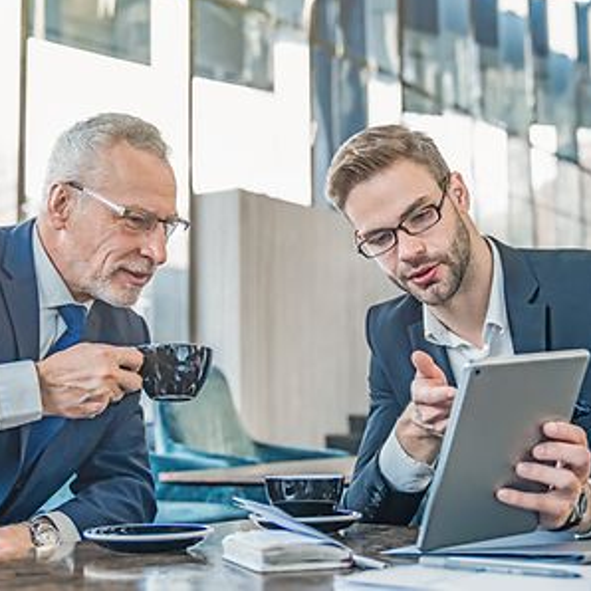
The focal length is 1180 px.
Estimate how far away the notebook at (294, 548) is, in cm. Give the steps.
Opposite edges: (220, 550), (348, 551)
Physical size ≈ 13.0 cm
Size in the image = √((348 − 220)² + (551 − 550)²) = 128 px
Depth = focal length × physical size / size in the image = 1180 × 13.0 / 128 = 119.8 cm
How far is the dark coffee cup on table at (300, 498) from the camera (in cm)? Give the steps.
Opposite edges: (265, 494), (342, 494)
Physical size ≈ 9.5 cm
Size in the image = 342 − 265 = 77 px
Depth = focal length × physical size / size in the image = 1180 × 9.5 / 77 = 145.6 cm
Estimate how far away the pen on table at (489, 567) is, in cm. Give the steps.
Opposite edges: (419, 561), (581, 573)
Physical size ≈ 14.9 cm
Size in the image = √((581 − 419)² + (573 − 561)²) = 162 px
Depth = focal length × physical size / size in the image = 1180 × 14.9 / 162 = 108.5 cm
